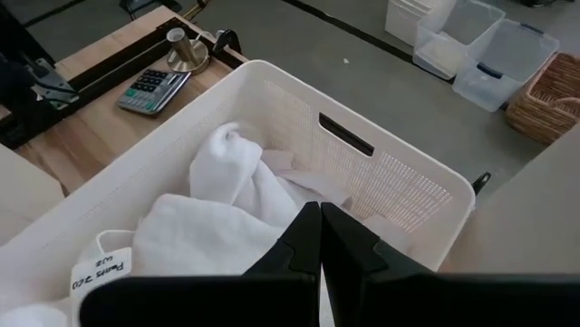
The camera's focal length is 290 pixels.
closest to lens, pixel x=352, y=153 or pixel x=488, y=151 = Pixel x=352, y=153.
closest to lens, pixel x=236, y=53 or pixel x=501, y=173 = Pixel x=236, y=53.
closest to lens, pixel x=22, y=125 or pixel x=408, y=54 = Pixel x=22, y=125.
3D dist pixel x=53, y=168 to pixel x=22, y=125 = 12 cm.
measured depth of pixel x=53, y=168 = 55 cm.
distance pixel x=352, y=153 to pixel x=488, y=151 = 146 cm.
